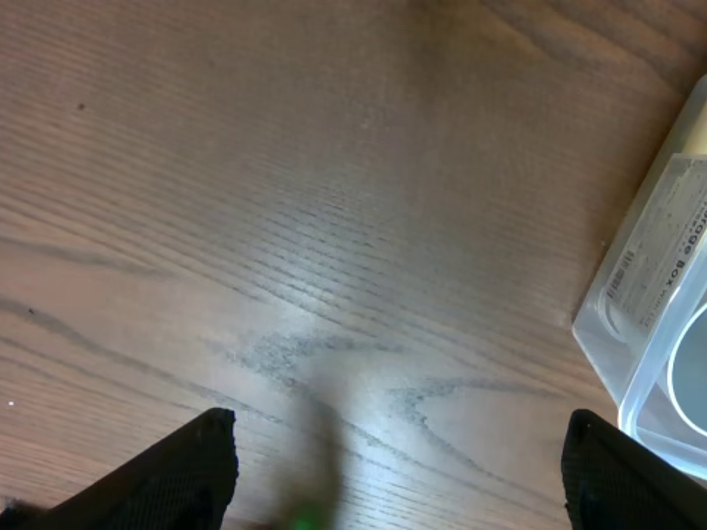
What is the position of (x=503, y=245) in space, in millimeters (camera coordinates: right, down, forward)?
(86, -11, 269)

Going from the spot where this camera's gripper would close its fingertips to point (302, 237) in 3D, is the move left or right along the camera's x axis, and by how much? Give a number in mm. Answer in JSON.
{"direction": "left", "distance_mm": 35}

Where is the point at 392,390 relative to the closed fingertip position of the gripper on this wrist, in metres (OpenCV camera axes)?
(0.018, 0.045, 0.205)

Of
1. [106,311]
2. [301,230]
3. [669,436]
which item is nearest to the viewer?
[669,436]

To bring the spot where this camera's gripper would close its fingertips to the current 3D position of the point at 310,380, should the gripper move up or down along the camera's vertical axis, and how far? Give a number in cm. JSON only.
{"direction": "down", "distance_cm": 3.9}

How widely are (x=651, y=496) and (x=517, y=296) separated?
0.223 m

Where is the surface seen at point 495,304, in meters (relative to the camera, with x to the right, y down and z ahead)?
(0.085, 0.023, 0.279)

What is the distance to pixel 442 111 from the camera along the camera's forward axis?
25.2 cm

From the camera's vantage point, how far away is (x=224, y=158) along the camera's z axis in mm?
268

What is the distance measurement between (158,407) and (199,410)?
27mm

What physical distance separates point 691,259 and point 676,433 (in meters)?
0.078

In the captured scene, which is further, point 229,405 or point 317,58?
point 229,405

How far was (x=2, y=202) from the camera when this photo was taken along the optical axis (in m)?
0.286

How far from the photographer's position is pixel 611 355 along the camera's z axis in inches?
8.54

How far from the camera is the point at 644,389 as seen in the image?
18.1 cm

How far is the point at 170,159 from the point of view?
27.1cm

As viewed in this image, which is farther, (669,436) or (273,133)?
(273,133)

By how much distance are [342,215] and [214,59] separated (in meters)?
0.105

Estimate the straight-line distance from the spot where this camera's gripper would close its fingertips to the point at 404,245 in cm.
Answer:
18.6

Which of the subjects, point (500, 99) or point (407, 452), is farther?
point (407, 452)

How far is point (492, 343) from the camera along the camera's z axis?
0.286 m

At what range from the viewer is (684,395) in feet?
0.633

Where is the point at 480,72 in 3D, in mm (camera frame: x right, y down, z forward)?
(67, -100, 244)

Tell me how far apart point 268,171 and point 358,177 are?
0.163 feet

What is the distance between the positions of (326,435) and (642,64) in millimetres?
284

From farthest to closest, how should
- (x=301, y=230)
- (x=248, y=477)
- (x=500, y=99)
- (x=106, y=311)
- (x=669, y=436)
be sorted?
(x=248, y=477), (x=106, y=311), (x=301, y=230), (x=500, y=99), (x=669, y=436)

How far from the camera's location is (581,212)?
26.0 cm
